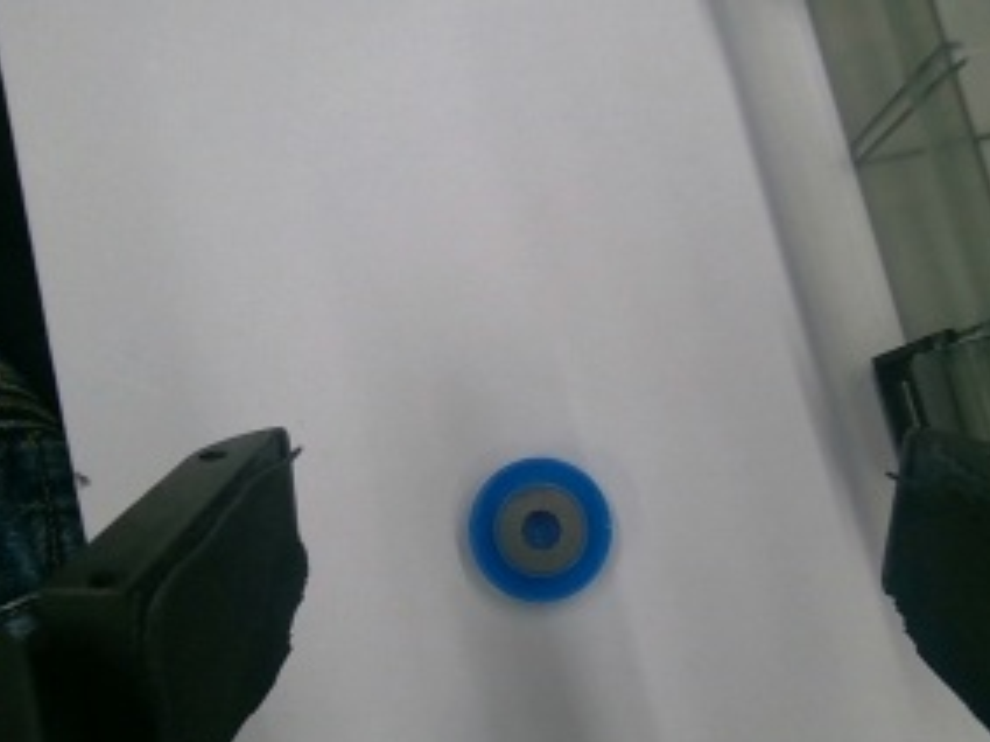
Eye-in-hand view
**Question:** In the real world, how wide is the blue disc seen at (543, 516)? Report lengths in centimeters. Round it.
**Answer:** 3 cm

